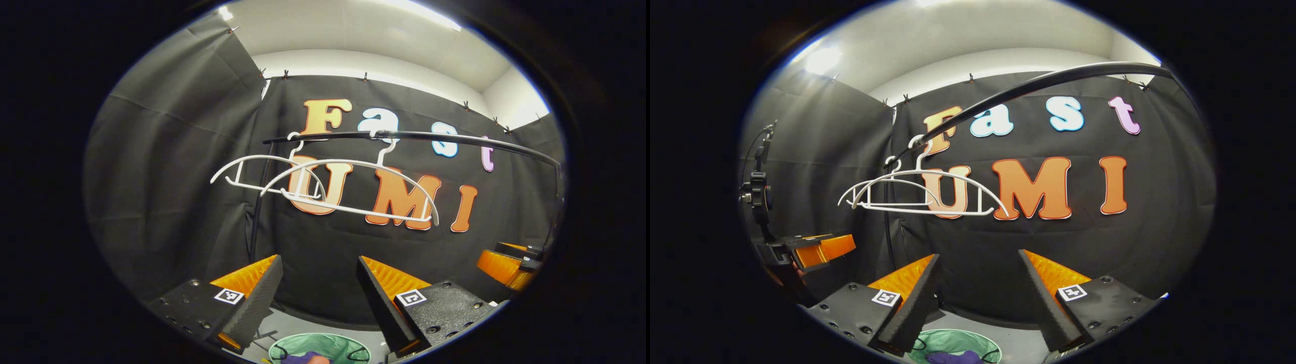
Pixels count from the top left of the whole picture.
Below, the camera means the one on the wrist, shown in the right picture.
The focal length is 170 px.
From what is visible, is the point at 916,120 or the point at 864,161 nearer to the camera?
the point at 864,161

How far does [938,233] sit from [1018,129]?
2.789 feet

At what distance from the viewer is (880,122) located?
0.972 m

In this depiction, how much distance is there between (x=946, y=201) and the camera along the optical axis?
0.933 meters

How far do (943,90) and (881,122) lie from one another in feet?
1.713

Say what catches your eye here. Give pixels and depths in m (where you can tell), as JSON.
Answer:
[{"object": "black rail", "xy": [1033, 86], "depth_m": 0.176}, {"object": "black upright post", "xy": [886, 213]}, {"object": "cable", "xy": [749, 159]}, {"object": "round green hamper", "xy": [947, 343]}]

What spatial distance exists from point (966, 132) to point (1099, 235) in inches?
38.60

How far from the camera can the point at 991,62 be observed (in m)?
1.294

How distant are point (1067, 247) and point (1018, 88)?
0.821 metres

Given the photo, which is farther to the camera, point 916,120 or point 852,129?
point 916,120

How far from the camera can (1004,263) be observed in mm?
811

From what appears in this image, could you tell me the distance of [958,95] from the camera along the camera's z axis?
3.073ft

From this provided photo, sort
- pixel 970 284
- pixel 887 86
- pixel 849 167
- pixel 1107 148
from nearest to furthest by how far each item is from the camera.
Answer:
pixel 1107 148 → pixel 849 167 → pixel 970 284 → pixel 887 86

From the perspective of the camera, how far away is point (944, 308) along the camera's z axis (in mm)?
946

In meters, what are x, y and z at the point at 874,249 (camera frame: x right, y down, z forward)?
(-0.665, 0.477, 0.867)

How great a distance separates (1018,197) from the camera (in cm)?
77.6

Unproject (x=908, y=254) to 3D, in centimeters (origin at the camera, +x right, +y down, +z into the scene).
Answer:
(-50.3, 59.6, 107.8)

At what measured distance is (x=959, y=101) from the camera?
36.62 inches
